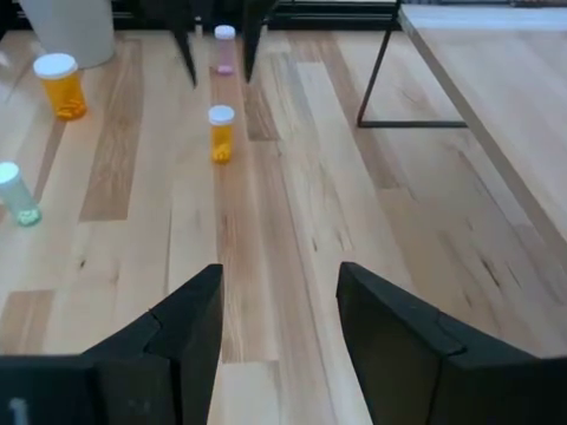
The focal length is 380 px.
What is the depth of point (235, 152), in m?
0.448
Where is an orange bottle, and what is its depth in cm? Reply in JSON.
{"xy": [56, 66], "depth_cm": 42.9}
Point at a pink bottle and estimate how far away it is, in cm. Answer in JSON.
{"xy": [223, 30], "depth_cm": 51.2}
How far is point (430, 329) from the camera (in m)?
0.067
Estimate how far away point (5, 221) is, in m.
0.369
